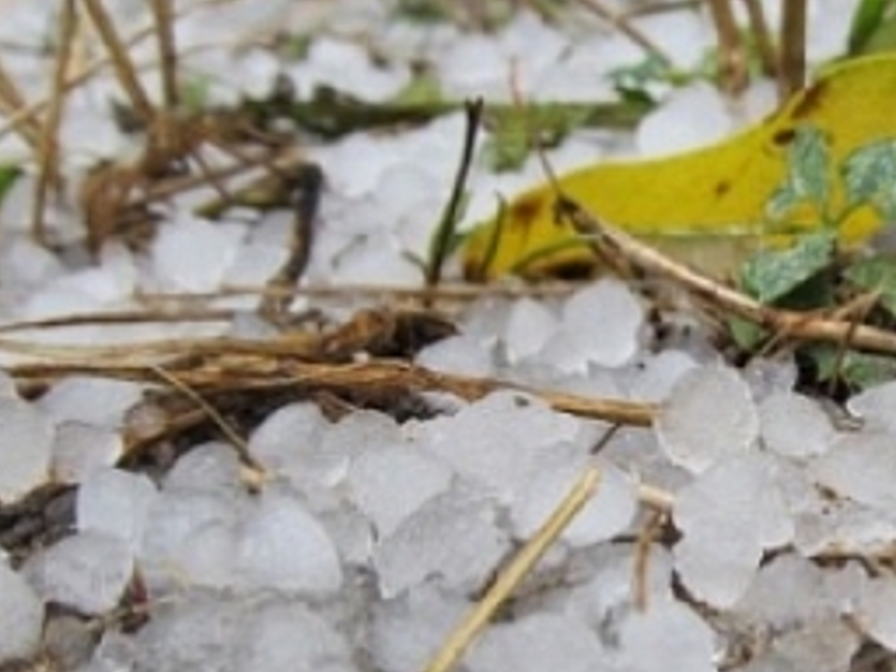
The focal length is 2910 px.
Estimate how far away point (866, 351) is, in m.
0.28
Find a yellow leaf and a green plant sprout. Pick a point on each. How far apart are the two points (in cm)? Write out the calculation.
Yellow leaf: at (859, 103), depth ≈ 30.1 cm
Green plant sprout: at (820, 239), depth ≈ 28.2 cm
Offset across the image ≈ 1.6 cm
Depth offset = 30.1 - 28.2 = 1.9 cm
Total distance = √(offset across the image² + depth offset²) = √(1.6² + 1.9²) = 2.5 cm
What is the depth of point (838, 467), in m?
0.26
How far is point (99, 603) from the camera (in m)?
0.25
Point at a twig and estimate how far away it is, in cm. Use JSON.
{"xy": [250, 365], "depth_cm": 27.5}
